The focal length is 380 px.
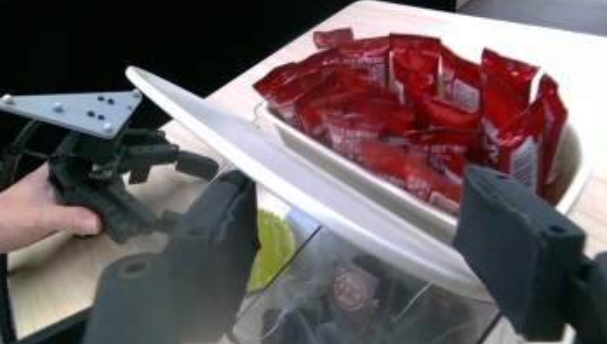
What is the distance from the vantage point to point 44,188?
336 mm

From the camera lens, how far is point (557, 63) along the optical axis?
0.372 m

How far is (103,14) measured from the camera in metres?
0.737

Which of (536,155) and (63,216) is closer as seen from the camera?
(536,155)

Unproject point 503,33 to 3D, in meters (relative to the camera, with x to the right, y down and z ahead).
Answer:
(0.240, -0.166, 0.436)

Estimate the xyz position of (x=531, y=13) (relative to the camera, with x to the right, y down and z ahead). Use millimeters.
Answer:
(988, -690, 1566)

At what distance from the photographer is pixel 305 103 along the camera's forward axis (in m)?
0.183

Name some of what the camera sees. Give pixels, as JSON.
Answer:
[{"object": "pale slanted strip", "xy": [306, 190]}]

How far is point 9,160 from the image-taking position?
13.31 inches

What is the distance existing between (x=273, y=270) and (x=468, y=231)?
127mm

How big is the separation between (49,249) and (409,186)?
1.333 ft

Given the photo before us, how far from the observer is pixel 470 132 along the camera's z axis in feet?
0.445

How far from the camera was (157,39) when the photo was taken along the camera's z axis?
2.646ft

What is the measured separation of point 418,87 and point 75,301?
0.344 metres

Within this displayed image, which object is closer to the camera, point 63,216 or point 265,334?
point 265,334

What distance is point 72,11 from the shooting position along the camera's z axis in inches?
27.88

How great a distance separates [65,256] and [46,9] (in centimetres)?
52.0

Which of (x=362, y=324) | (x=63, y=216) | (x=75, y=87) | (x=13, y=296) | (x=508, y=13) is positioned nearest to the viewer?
(x=362, y=324)
